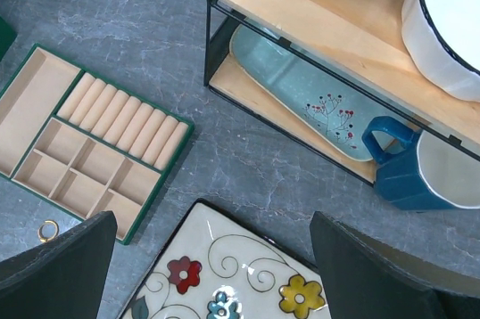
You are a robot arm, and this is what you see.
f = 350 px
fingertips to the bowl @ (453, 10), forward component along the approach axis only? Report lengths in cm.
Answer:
About 17.6 centimetres.
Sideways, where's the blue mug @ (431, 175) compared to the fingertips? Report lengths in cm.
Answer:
Right 18.4 centimetres.
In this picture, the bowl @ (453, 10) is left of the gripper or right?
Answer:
Right.
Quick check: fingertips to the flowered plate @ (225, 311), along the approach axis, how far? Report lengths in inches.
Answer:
About 1.9 inches.
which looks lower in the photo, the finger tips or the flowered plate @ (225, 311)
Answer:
The flowered plate @ (225, 311).
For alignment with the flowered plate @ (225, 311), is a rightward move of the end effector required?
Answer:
Yes.
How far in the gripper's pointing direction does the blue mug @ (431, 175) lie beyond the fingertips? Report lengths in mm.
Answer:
About 105 millimetres.
